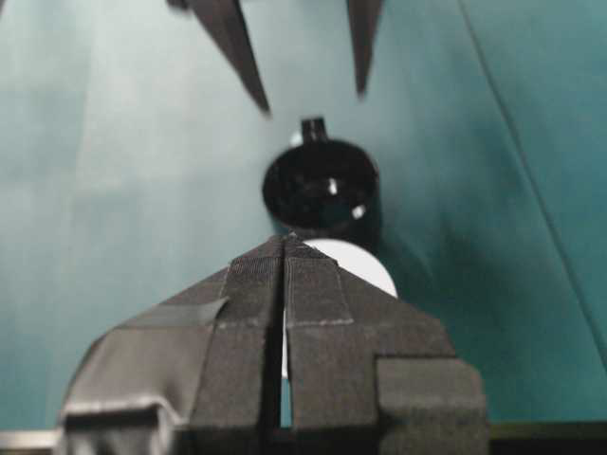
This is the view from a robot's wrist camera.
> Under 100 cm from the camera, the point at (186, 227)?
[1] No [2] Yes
[2]
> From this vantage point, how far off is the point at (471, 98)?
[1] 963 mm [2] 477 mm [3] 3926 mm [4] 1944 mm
[2]
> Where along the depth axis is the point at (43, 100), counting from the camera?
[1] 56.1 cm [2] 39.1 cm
[1]
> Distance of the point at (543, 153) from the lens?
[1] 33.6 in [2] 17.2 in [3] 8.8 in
[2]
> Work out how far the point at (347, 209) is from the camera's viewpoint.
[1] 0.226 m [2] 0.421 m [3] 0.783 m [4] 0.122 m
[2]
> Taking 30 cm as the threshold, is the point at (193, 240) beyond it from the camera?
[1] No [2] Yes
[2]
